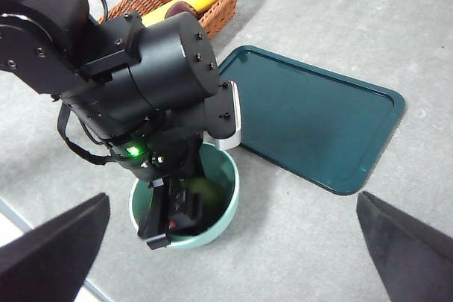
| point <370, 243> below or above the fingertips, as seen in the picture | below |
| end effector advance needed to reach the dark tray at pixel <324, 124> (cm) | 29 |
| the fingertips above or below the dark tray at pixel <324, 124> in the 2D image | below |
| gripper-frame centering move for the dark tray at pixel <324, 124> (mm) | 116 right; 86 down |
